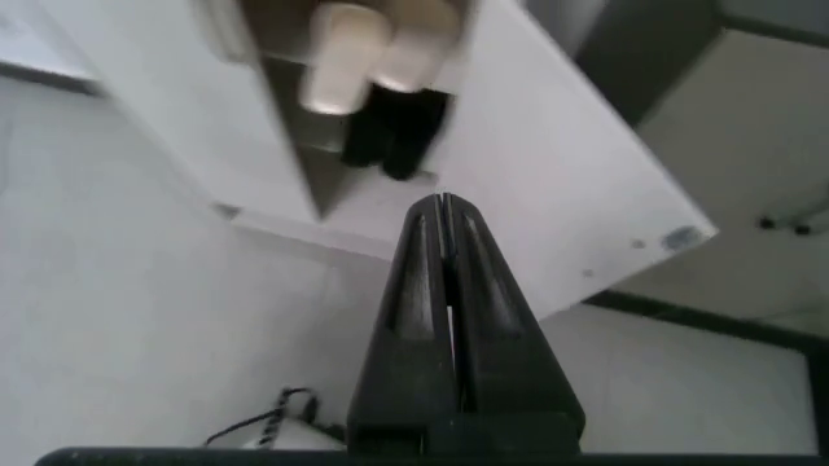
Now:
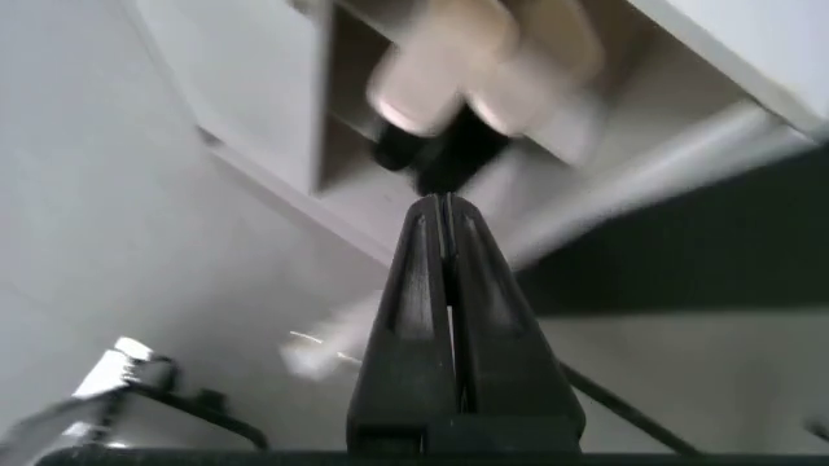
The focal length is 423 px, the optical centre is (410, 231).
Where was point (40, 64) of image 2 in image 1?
[96, 194]
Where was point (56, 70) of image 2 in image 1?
[107, 194]
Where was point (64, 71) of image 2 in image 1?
[113, 193]
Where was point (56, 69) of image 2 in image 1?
[107, 193]
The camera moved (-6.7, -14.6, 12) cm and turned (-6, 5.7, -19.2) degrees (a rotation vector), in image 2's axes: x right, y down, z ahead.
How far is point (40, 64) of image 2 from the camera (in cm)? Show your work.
In image 1: (96, 194)
Lens distortion: small
With the camera's turn undone = (96, 194) rotated by (6, -5.7, 19.2) degrees = (57, 23)
Disparity in y = 23 - 64 = -41 px
Pixels from centre = 23 - 231 = -208 px
Depth = (focal length * move down - pixels from centre * move ahead) / disparity = (423 * (-14.6) - (-208) * 12) / (-41) = (-6175.8 - (-2496)) / (-41) = -3679.8 / (-41) = 89.8 cm
